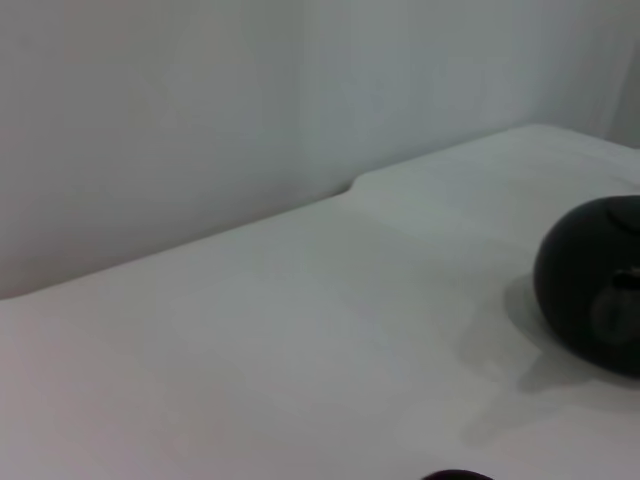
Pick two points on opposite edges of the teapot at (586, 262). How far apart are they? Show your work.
True size ≈ 10.3 cm
Edges: (586, 202), (586, 360)
Size in pixels = 360 - 202 = 158 px
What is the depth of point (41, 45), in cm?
38.1
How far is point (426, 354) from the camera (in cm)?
37.9
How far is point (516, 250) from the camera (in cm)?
51.4
